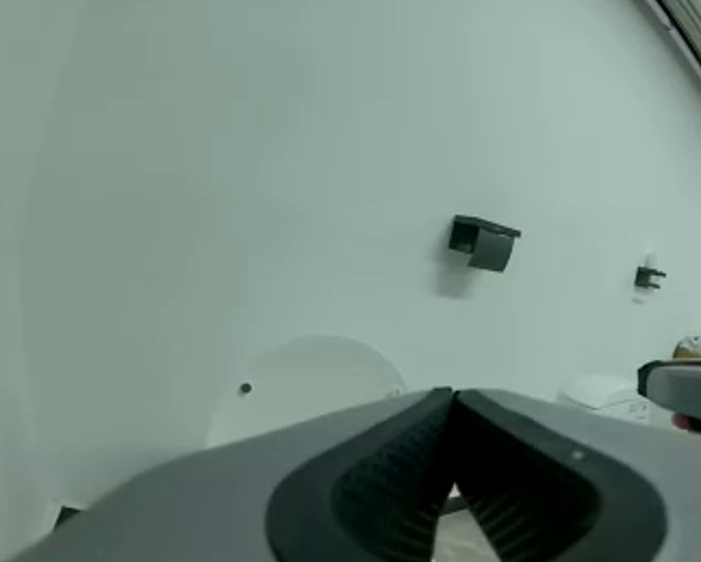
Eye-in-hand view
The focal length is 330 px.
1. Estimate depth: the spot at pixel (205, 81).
~653 mm
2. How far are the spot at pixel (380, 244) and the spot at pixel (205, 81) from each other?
~558 mm
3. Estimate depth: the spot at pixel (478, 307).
~947 mm
